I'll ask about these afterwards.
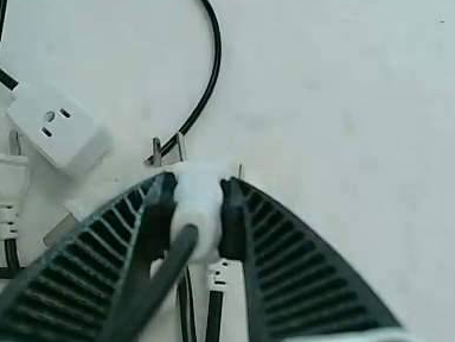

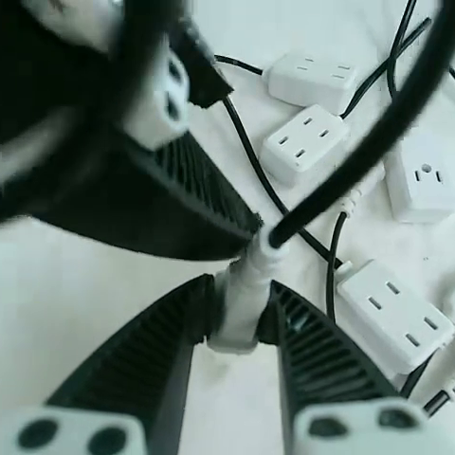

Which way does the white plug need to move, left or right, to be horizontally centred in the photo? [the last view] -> left
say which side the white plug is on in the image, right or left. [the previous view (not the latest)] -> left
